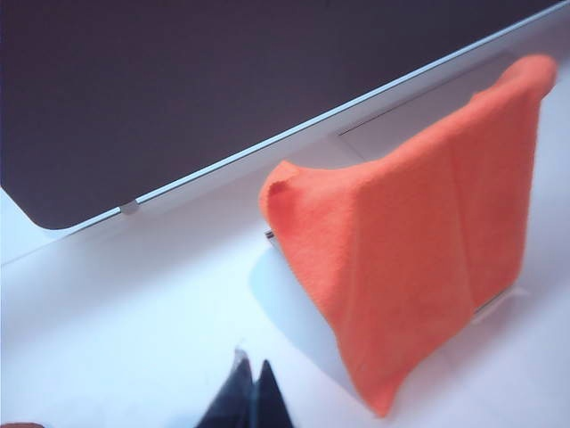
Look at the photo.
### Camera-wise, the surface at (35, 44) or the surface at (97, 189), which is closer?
surface at (35, 44)

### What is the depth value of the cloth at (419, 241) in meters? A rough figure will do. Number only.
0.31

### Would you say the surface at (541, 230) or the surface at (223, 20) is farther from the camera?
surface at (541, 230)

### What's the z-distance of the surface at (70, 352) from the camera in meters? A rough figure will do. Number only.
0.44

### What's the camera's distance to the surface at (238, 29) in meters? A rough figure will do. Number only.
0.45

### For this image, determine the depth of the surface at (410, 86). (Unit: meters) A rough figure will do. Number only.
0.69

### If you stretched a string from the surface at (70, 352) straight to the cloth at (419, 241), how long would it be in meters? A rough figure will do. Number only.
0.38

